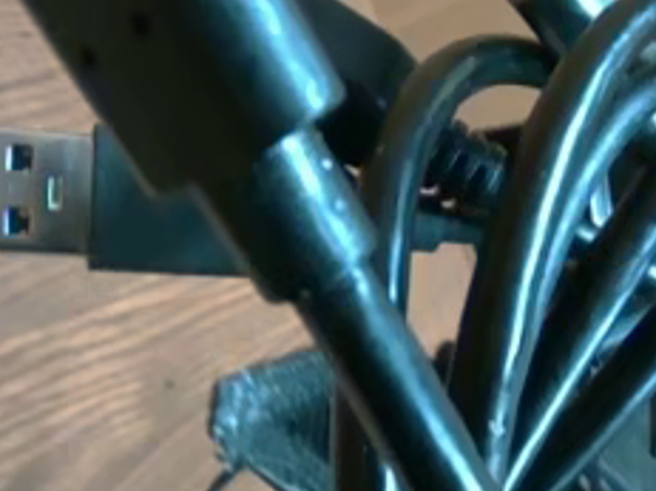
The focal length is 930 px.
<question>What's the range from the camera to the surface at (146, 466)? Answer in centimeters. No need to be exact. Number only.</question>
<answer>47</answer>
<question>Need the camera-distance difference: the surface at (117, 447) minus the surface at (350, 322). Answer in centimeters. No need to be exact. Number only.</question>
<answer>39</answer>
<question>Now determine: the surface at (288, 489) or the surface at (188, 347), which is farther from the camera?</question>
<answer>surface at (188, 347)</answer>
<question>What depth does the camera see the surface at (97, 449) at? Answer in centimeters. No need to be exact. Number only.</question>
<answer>45</answer>
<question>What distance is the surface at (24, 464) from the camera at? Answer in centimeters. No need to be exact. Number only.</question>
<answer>41</answer>
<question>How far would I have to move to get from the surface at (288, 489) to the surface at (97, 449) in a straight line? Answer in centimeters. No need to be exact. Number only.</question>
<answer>24</answer>
